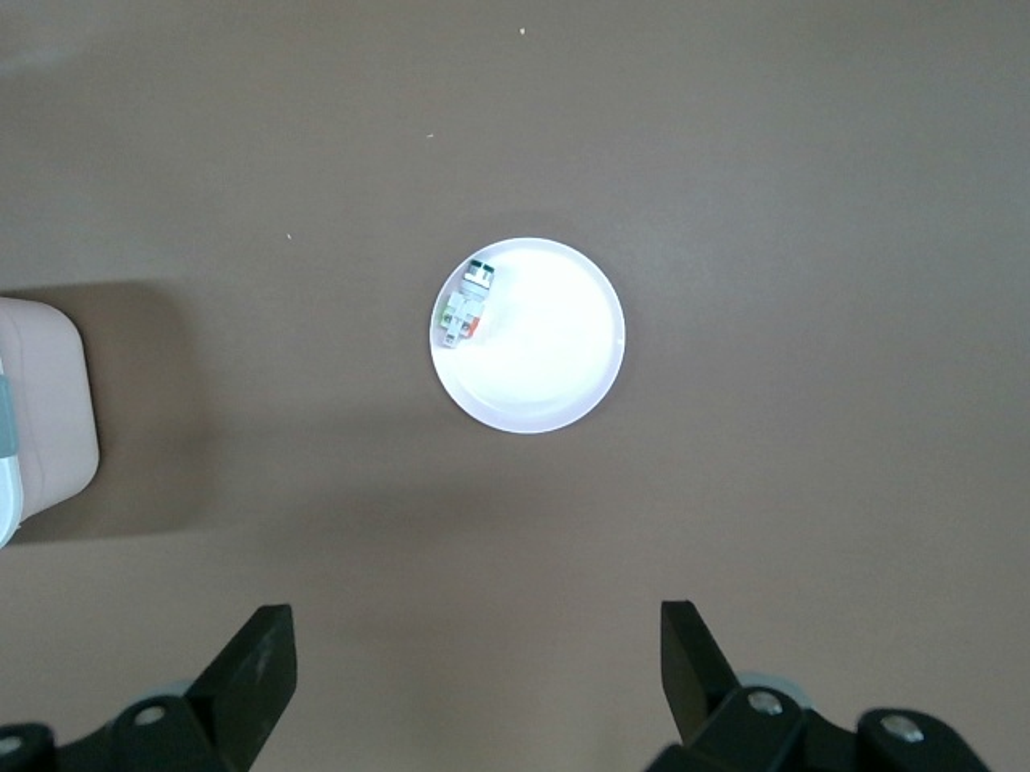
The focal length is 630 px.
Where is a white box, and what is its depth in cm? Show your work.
Pixel: (49, 427)
Opposite edges: (49, 306), (49, 505)
Size in the image = 505 - 306 = 199 px
True size ≈ 18.6 cm
Distance from the camera = focal length × true size / size in the image = 630 × 18.6 / 199 = 58.9 cm
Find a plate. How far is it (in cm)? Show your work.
Pixel: (538, 365)
Opposite edges: (527, 238), (527, 433)
Size in the image = 433 - 238 = 195 px
True size ≈ 18.5 cm
Distance from the camera = focal length × true size / size in the image = 630 × 18.5 / 195 = 59.8 cm
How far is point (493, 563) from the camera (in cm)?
62.9
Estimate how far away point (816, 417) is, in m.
0.604
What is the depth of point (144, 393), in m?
0.623
